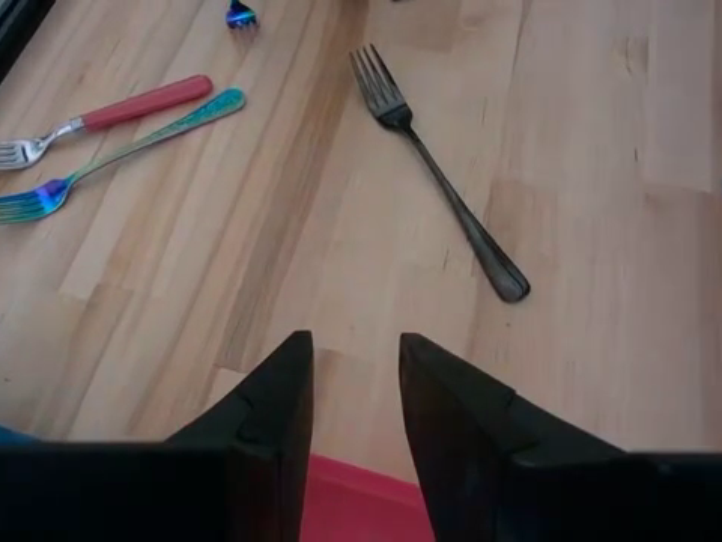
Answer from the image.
Suppose the red-handled fork at (x=14, y=155) is pushed on its right side, camera view. Does it slide toward the dark grey fork at (x=388, y=107)?
Answer: no
If a line-scan sensor read this frame column by column starting from the right edge, which would it capture first, the red-handled fork at (x=14, y=155) or the dark grey fork at (x=388, y=107)?
Answer: the dark grey fork
